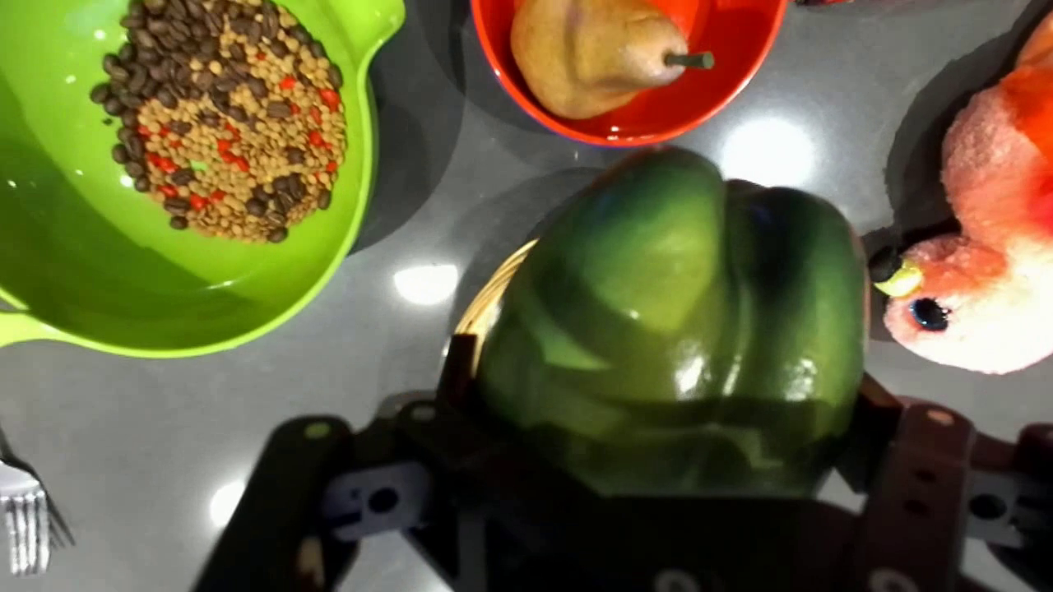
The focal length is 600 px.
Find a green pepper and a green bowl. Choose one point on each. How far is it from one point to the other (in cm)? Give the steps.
Green pepper: pixel (670, 358), depth ≈ 11.0 cm
Green bowl: pixel (126, 286), depth ≈ 29.4 cm
Gap in the image plane ≈ 22.2 cm
Depth gap = 29.4 - 11.0 = 18.4 cm
Distance = √(gap in the image plane² + depth gap²) = √(22.2² + 18.4²) = 28.8 cm
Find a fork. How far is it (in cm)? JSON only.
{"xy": [23, 498], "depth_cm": 36.1}
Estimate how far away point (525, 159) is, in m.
0.33
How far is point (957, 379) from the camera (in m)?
0.40
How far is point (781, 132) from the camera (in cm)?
34.0
